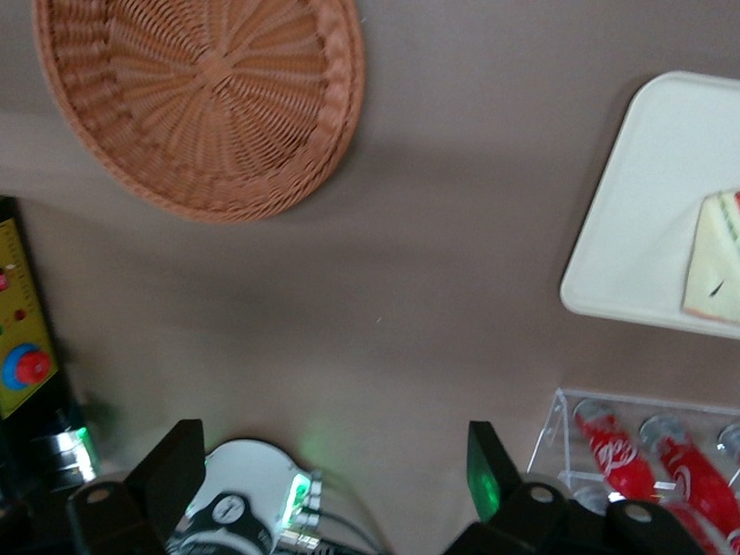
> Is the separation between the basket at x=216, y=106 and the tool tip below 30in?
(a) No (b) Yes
b
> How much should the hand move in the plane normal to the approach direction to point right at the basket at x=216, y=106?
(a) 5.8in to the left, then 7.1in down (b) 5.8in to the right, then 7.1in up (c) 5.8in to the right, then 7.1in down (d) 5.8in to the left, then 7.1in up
d
